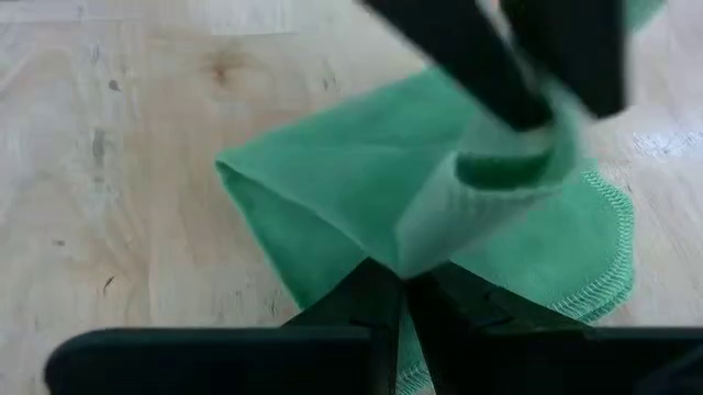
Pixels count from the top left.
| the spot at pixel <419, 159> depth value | 12 cm. |
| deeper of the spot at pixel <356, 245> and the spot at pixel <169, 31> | The spot at pixel <169, 31>. |
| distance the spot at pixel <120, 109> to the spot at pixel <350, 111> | 9 cm. |
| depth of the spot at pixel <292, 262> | 11 cm. |
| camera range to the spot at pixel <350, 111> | 13 cm. |
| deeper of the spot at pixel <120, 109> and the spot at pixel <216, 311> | The spot at pixel <120, 109>. |
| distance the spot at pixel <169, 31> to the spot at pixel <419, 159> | 12 cm. |
